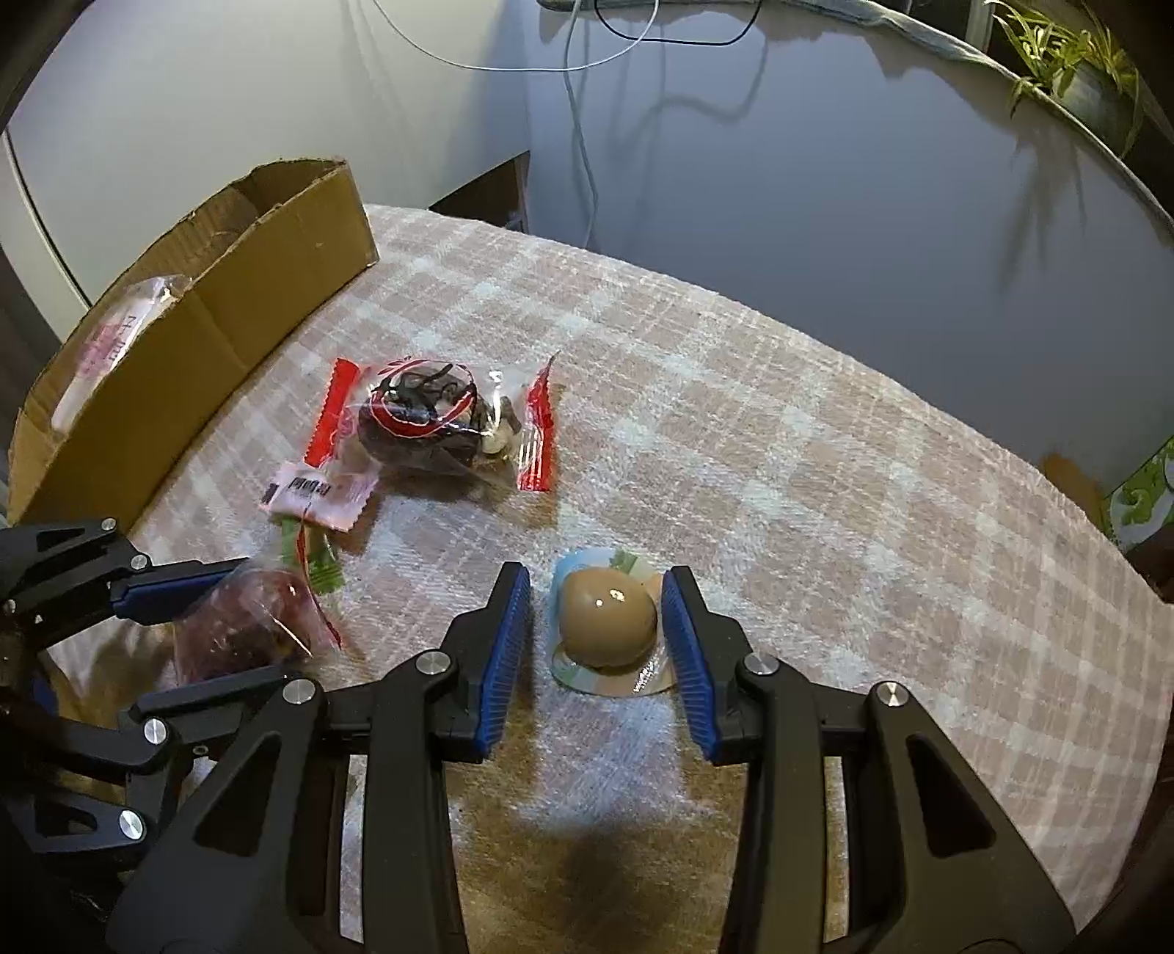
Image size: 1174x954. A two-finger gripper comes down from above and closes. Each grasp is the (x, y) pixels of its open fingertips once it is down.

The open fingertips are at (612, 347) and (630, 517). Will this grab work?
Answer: No

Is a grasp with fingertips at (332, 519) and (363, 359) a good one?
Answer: Yes

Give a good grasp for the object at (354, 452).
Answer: [[371, 537], [421, 346]]

